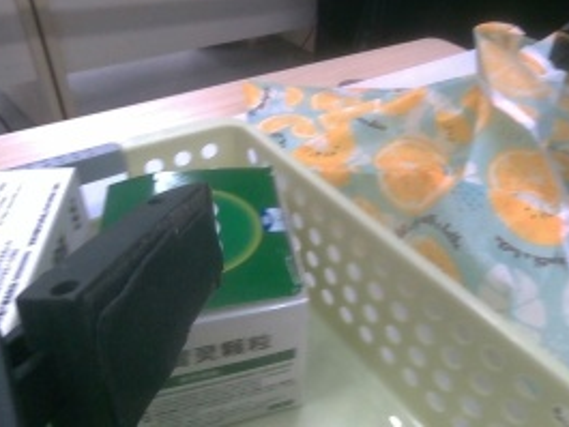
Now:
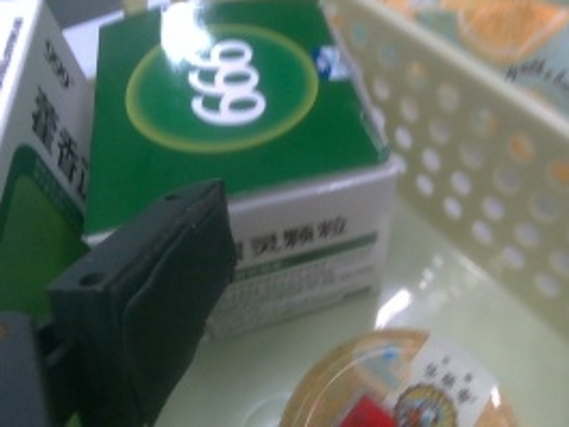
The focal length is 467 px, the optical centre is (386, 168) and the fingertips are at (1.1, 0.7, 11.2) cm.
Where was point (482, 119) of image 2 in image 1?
[381, 264]
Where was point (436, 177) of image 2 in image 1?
[353, 307]
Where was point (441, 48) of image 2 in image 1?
[353, 211]
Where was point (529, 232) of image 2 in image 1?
[418, 355]
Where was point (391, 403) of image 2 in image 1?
out of view
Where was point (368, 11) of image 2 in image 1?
[306, 181]
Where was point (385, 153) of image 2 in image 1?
[299, 287]
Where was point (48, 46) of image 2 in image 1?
[72, 201]
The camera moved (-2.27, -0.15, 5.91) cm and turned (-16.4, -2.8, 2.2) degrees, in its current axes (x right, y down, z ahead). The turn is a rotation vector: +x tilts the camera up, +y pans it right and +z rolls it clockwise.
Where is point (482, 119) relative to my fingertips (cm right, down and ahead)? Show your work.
Same point in image 1: (381, 264)
Lens distortion: small
Corrected for the turn = (381, 264) rotated by (16.4, 2.8, -2.2) degrees = (405, 129)
Parallax in x = 405 − 482 = -77 px
Pixels from centre = 405 − 386 = 19 px
Depth = (focal length × move right − pixels from centre × move ahead) / parallax = (467 × (-2.27) − 19 × 5.91) / (-77) = (-1060.09 − 112.29) / (-77) = -1172.38 / (-77) = 15.2 cm
Right of the camera = (x − centre x) × depth / focal length = (482 − 386) × 15.2 / 467 = 3.1 cm
Down from the camera = (y − centre y) × depth / focal length = (119 − 168) × 15.2 / 467 = -1.6 cm
From the fingertips = (right, down, depth) − fingertips = (3.1, -1.6, 15.2) − (1.1, 0.7, 11.2) = (2.0, -2.3, 4.0) cm
Would closing now pinch that exact spot? no
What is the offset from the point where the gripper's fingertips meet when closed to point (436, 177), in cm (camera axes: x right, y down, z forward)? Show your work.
Same point in image 1: (353, 307)
Lens distortion: small
Corrected for the turn = (353, 307) rotated by (16.4, 2.8, -2.2) degrees = (380, 170)
Parallax in x = 380 − 436 = -56 px
Pixels from centre = 380 − 386 = -6 px
Depth = (focal length × move right − pixels from centre × move ahead) / parallax = (467 × (-2.27) − (-6) × 5.91) / (-56) = (-1060.09 − (-35.46)) / (-56) = -1024.63 / (-56) = 18.3 cm
Right of the camera = (x − centre x) × depth / focal length = (436 − 386) × 18.3 / 467 = 2.0 cm
Down from the camera = (y − centre y) × depth / focal length = (177 − 168) × 18.3 / 467 = 0.4 cm
From the fingertips = (right, down, depth) − fingertips = (2.0, 0.4, 18.3) − (1.1, 0.7, 11.2) = (0.9, -0.3, 7.1) cm
Would closing now pinch that exact spot? no
